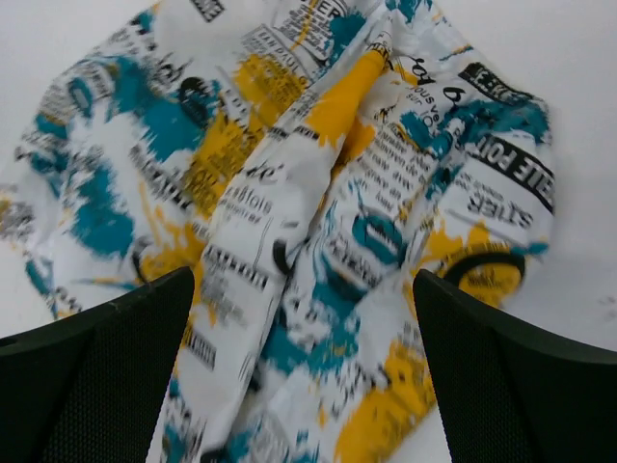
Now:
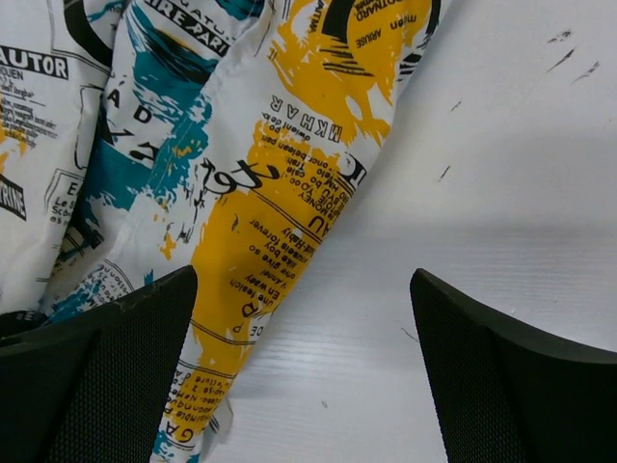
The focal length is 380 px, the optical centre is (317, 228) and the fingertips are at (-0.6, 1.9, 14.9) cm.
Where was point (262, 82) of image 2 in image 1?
[397, 311]
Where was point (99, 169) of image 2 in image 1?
[271, 343]
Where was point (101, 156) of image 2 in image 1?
[273, 336]
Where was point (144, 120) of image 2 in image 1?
[311, 321]
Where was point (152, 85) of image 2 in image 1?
[322, 299]
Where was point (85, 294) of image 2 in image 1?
[251, 432]
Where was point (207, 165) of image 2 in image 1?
[358, 368]
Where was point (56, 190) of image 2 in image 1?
[247, 367]
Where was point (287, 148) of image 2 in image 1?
[413, 361]
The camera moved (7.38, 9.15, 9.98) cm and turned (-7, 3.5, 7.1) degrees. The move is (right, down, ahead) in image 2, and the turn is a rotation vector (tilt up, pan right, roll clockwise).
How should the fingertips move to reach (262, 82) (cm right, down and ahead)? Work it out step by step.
Same point in image 1: (397, 311)
Lens distortion: small
With the camera's turn undone = (397, 311) rotated by (7, -3.5, -7.1) degrees = (378, 254)
Disparity in y = 254 - 82 = 172 px
Pixels from centre = 254 - 228 = 26 px
Depth = (focal length * move down - pixels from centre * move ahead) / disparity = (380 * 9.15 - 26 * 9.98) / 172 = (3477 - 259.48) / 172 = 3217.52 / 172 = 18.7 cm
Right of the camera = (x - centre x) * depth / focal length = (262 - 317) * 18.7 / 380 = -2.7 cm
Down from the camera = (y - centre y) * depth / focal length = (82 - 228) * 18.7 / 380 = -7.2 cm
Offset = (right, down, depth) - fingertips = (-2.7, -7.2, 18.7) - (-0.6, 1.9, 14.9) = (-2.1, -9.1, 3.8) cm
Is that point where the fingertips would close? no
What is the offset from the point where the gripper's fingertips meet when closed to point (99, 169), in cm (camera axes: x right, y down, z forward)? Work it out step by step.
Same point in image 1: (271, 343)
Lens distortion: small
With the camera's turn undone = (271, 343) rotated by (7, -3.5, -7.1) degrees = (260, 301)
Disparity in x = 260 - 99 = 161 px
Pixels from centre = 260 - 317 = -57 px
Depth = (focal length * move right - pixels from centre * move ahead) / disparity = (380 * 7.38 - (-57) * 9.98) / 161 = (2804.4 - (-568.86)) / 161 = 3373.26 / 161 = 21.0 cm
Right of the camera = (x - centre x) * depth / focal length = (99 - 317) * 21.0 / 380 = -12.0 cm
Down from the camera = (y - centre y) * depth / focal length = (169 - 228) * 21.0 / 380 = -3.3 cm
Offset = (right, down, depth) - fingertips = (-12.0, -3.3, 21.0) - (-0.6, 1.9, 14.9) = (-11.4, -5.2, 6.1) cm
Is that point where the fingertips would close? no
